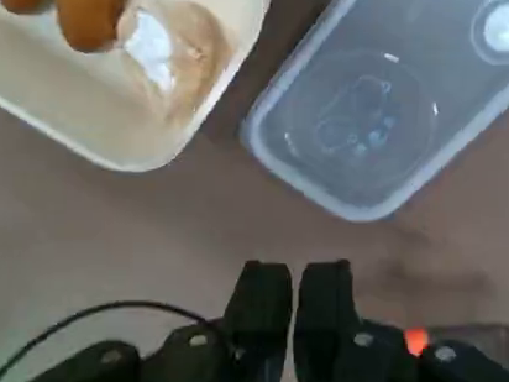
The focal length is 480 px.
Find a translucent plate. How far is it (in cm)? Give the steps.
Position in the image: (412, 56)
Opposite edges: (333, 1), (484, 130)
Span in pixels = √((484 − 333)² + (130 − 1)²) = 199 px
Actual span ≈ 11.8 cm
Depth = focal length × actual span / span in pixels = 480 × 11.8 / 199 = 28.5 cm
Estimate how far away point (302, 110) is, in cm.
29.4
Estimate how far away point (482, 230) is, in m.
0.323
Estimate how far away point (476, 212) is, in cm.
31.6
